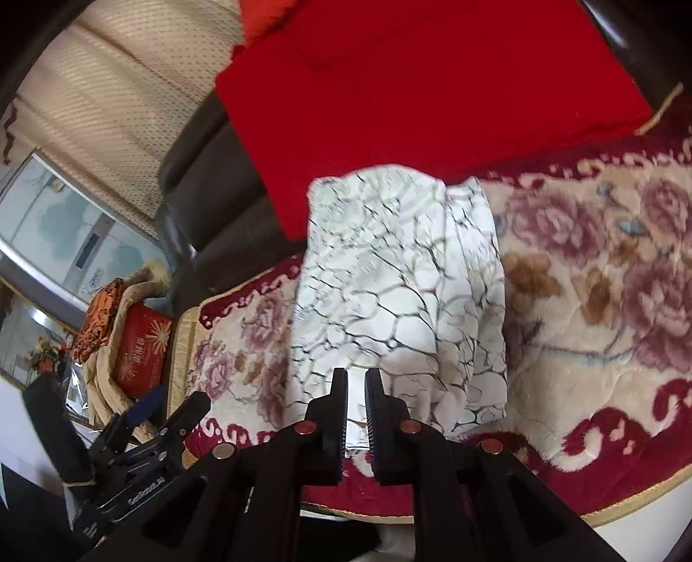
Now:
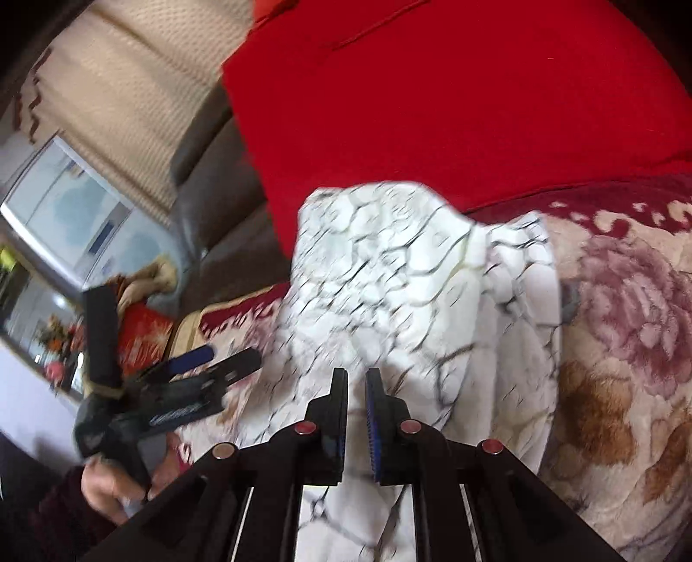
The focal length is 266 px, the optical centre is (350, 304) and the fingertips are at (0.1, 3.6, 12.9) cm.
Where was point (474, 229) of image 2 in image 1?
[447, 195]
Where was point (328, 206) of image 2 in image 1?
[331, 191]
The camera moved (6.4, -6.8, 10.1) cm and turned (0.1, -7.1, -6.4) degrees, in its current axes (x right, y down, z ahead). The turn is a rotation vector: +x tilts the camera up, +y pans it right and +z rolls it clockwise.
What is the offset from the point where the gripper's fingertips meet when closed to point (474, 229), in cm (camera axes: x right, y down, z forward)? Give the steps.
Match in image 1: (447, 195)
Lens distortion: too large to triangulate
Depth by eye: about 14.3 cm
Right of the camera: about 7.4 cm
Down from the camera: about -4.5 cm
From the fingertips = (right, down, depth) - fingertips = (7.4, -4.5, 14.3) - (0.1, 3.6, 12.9) = (7.3, -8.1, 1.4) cm
Between the fingers? no
